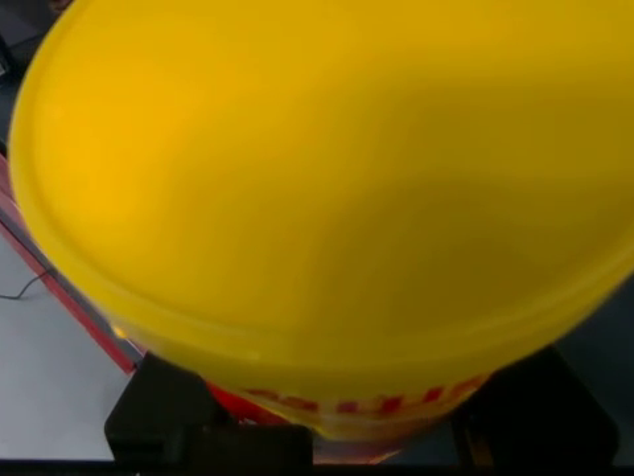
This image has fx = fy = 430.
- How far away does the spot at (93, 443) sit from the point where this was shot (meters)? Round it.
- 1.09 meters.
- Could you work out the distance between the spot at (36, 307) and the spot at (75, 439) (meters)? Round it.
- 0.43 meters.
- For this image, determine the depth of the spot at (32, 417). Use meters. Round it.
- 1.12 meters.
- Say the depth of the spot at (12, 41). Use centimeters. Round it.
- 50 centimeters.
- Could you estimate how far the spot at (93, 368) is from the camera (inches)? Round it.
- 46 inches.
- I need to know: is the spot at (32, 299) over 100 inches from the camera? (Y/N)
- N.
